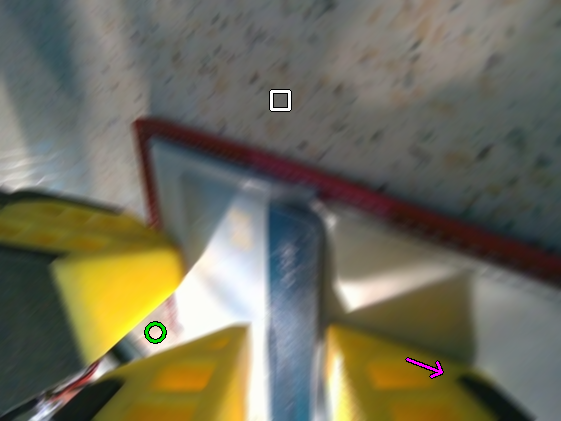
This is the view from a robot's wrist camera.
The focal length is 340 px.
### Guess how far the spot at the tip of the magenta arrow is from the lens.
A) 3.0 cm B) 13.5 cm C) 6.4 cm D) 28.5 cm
C

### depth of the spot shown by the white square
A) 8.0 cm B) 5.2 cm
A

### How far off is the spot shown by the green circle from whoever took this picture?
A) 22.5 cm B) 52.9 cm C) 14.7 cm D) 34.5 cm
A

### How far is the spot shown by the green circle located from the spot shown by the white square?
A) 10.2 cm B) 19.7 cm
B

